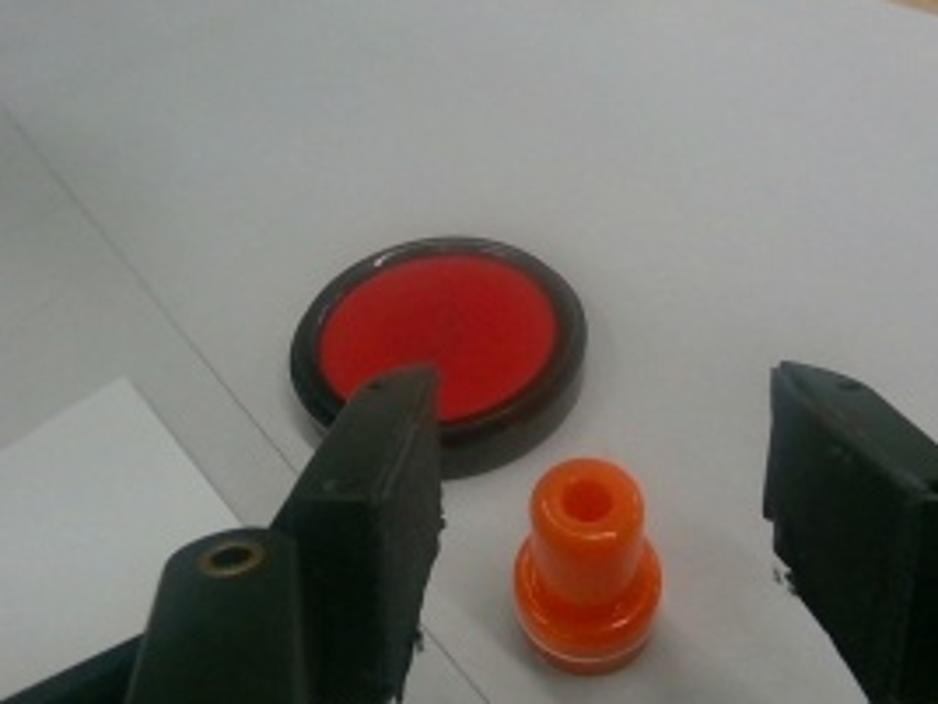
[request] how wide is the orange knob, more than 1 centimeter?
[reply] Yes
